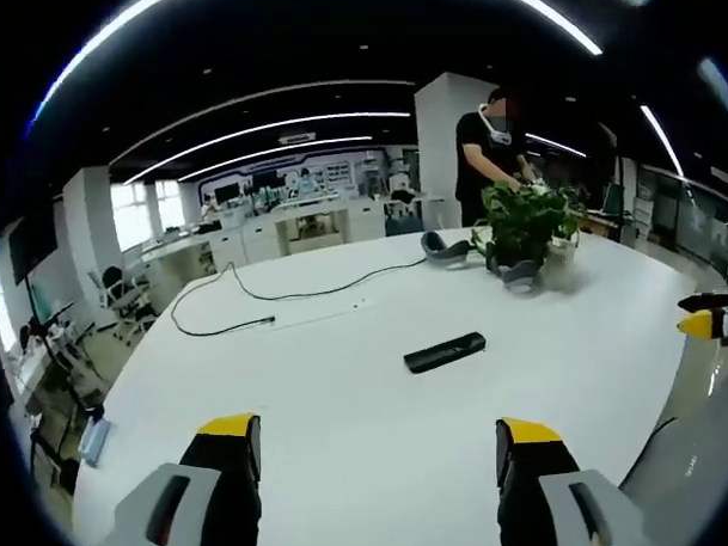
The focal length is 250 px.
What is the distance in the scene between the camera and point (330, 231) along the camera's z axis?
14.396 ft

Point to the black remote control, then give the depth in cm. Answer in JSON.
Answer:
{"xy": [445, 351], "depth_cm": 38.6}

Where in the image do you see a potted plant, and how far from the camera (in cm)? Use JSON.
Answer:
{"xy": [526, 231], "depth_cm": 56.7}

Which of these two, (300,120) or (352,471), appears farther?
(300,120)

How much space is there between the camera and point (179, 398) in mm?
334

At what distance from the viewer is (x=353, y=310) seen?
0.578 metres

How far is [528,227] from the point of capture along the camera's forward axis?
0.558 meters

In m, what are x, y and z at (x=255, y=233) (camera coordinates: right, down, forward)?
(-1.130, -0.424, 2.440)

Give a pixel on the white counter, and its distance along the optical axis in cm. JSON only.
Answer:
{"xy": [343, 464], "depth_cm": 23.2}

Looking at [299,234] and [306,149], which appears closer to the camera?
[299,234]

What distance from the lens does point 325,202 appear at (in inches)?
119.38

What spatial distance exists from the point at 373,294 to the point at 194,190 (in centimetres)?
632.3

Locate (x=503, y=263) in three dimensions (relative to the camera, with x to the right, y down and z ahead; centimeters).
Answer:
(39.3, -3.4, 63.7)

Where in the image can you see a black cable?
[263,299]

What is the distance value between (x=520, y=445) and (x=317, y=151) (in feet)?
19.241

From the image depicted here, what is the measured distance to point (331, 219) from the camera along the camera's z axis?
15.219 feet

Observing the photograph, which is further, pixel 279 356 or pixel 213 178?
pixel 213 178

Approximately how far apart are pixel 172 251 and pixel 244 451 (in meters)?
3.255

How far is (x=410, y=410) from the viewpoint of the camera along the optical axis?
0.299 metres

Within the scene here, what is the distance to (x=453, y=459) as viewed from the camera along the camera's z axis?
0.217 m

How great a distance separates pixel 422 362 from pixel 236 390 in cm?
32.0
